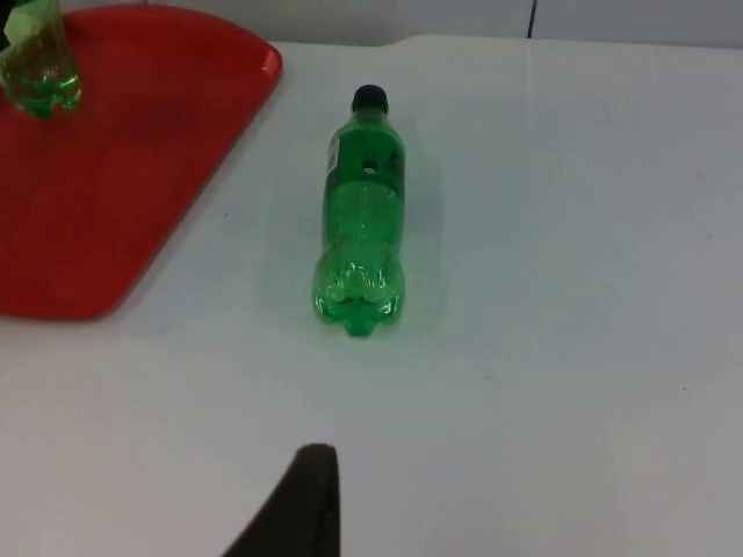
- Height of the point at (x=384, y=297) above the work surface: 36 mm
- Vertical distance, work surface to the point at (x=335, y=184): 53 mm
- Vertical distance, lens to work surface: 386 mm
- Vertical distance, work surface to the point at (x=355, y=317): 20 mm
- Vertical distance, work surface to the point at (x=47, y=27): 98 mm
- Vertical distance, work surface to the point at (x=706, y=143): 0 mm
